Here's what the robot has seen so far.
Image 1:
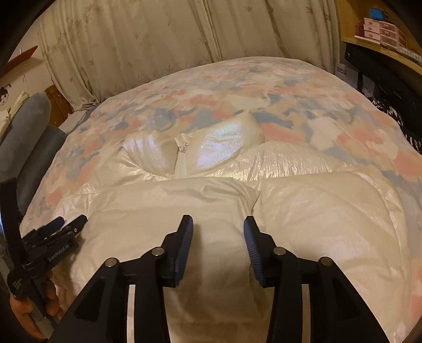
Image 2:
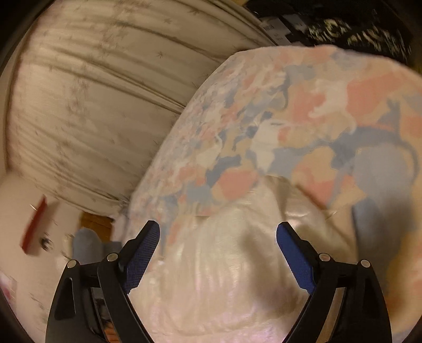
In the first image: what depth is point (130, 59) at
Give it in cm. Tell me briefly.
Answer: The camera sees point (130, 59) at a depth of 105 centimetres.
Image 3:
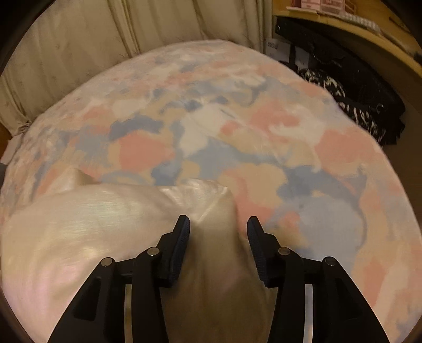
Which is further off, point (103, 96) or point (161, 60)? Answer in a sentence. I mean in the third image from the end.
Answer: Looking at point (103, 96) and point (161, 60), the one further back is point (103, 96).
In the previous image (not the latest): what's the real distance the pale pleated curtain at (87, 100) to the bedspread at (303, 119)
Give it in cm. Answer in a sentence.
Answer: The 3D distance between the pale pleated curtain at (87, 100) and the bedspread at (303, 119) comes to 170 centimetres.
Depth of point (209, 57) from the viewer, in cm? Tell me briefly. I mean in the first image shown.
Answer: Measured from the camera, point (209, 57) is 108 centimetres away.
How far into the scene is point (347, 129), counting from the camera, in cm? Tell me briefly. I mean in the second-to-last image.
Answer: The distance between the lens and point (347, 129) is 20 centimetres.
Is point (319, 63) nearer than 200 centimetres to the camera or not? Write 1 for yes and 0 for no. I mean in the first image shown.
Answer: 1
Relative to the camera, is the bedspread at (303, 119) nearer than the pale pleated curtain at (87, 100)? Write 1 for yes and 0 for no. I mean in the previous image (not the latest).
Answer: 1
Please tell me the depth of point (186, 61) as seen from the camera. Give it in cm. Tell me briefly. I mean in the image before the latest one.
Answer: The depth of point (186, 61) is 107 centimetres.
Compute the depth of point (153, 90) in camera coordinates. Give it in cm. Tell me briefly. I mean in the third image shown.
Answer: Looking through the camera, point (153, 90) is about 38 centimetres away.
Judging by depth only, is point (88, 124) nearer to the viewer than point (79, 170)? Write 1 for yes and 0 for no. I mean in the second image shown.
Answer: 1
